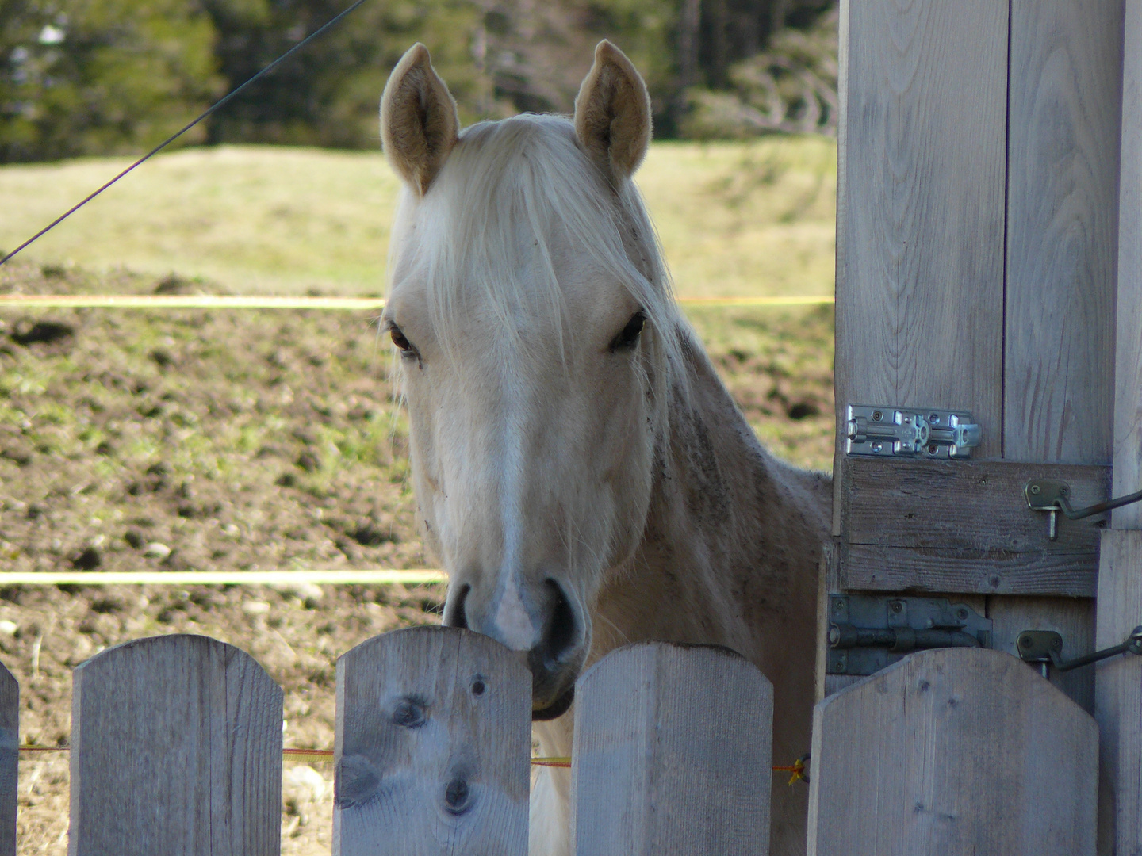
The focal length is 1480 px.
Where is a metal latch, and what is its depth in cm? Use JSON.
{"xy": [897, 630], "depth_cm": 137.8}
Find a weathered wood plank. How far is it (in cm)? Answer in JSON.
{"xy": [964, 529], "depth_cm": 138.4}
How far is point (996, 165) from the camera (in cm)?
142.5
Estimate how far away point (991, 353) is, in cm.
142.3
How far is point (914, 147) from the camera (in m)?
1.425
